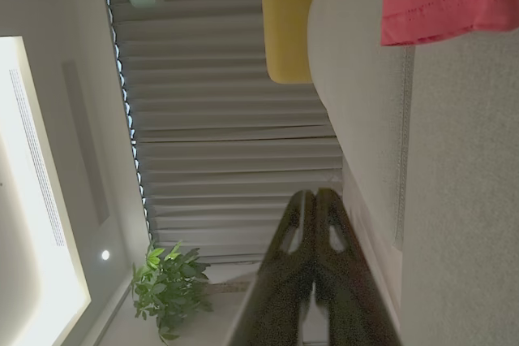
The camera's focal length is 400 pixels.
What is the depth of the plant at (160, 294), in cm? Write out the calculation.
True span ≈ 59.4 cm
Endpoints: (133, 298), (204, 288)
Span in the image = √((204 − 133)² + (298 − 288)²) = 72 px
Depth = focal length × true span ÷ span in the image = 400 × 59.4 ÷ 72 = 330.0 cm
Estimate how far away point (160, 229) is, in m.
4.142
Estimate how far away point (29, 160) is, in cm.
275.1
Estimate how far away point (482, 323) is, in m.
0.232
